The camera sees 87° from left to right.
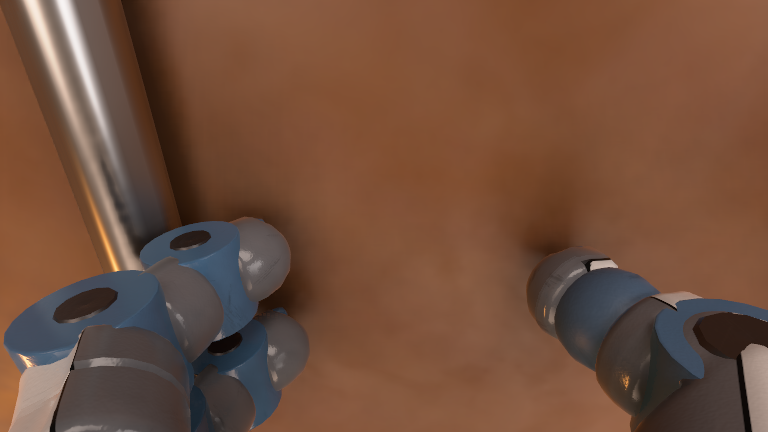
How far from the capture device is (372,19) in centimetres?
9.4

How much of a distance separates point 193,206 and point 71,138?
0.035 meters

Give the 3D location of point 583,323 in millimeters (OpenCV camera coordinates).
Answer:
(43, 23, 87)

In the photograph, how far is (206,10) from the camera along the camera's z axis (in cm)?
9.5

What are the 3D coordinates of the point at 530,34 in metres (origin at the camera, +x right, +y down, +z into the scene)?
(0.034, -0.042, 0.093)

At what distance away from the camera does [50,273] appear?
5.11 inches

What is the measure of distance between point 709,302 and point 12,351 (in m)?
0.119

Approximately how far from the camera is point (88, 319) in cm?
6.7

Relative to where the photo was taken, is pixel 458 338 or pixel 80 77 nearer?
pixel 80 77

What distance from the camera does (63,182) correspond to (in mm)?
116

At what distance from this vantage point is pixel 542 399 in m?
0.143

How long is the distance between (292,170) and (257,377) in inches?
2.14

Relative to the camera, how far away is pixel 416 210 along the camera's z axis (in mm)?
114

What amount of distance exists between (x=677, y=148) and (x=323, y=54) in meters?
0.091

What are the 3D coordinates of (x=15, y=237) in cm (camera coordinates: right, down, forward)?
(-11.3, 0.7, 12.5)

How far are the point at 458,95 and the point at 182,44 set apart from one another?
68 millimetres

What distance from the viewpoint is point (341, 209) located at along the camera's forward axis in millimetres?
115

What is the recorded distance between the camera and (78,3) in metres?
0.080

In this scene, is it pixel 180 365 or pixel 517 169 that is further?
pixel 517 169

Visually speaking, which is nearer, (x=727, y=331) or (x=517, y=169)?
(x=727, y=331)

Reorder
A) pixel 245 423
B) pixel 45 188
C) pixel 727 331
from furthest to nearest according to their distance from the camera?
pixel 45 188, pixel 245 423, pixel 727 331

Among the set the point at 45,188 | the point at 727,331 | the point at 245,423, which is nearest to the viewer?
the point at 727,331

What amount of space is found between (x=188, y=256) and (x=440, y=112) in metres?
0.067
